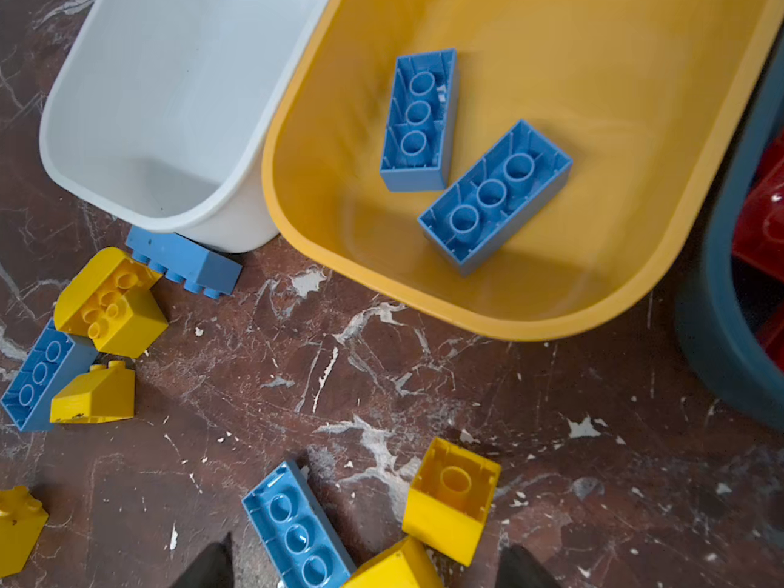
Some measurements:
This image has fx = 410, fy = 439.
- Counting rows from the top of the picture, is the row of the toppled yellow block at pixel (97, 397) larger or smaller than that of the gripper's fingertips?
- The row number is smaller for the toppled yellow block at pixel (97, 397).
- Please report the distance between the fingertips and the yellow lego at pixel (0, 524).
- Approximately 26.6 cm.
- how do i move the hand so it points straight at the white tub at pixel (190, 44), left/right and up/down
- Approximately 11.8 cm left and 12.6 cm up.
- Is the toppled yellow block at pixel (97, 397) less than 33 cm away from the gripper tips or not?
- yes
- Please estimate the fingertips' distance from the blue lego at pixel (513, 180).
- I'd put it at 16.2 cm.
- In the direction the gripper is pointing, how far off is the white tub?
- That'd be 29.2 cm.
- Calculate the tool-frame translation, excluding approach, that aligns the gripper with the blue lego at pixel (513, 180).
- To line the gripper up with the blue lego at pixel (513, 180) in its own frame, it should move 7.3 cm right and 6.0 cm up.
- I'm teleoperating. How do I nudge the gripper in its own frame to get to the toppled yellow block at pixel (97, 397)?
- Move 15.0 cm left, 5.5 cm down and 13.8 cm forward.
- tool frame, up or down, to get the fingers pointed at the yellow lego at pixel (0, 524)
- For pointing at the yellow lego at pixel (0, 524), the required vertical shift in the tool frame is down.
